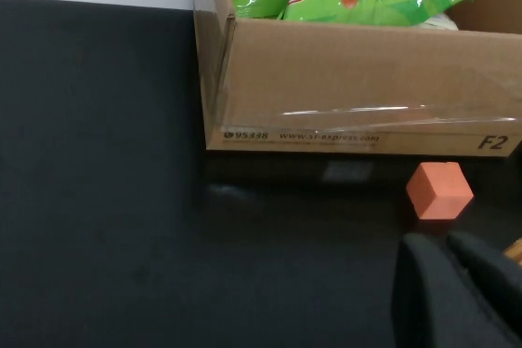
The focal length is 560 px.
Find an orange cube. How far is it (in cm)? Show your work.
Location: (438, 191)
Edge pixels: (439, 162), (439, 220)
Size in pixels = 220 - 162 = 58 px
Physical size ~ 5.2 cm
Distance = focal length * physical size / size in pixels = 560 * 5.2 / 58 = 50.2 cm
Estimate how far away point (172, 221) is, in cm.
46.1
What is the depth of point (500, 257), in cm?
10.0
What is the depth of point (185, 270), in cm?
43.3
